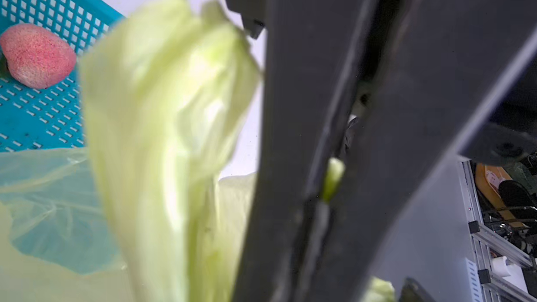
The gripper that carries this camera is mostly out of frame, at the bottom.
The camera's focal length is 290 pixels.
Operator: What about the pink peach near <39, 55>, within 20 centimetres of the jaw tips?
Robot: No.
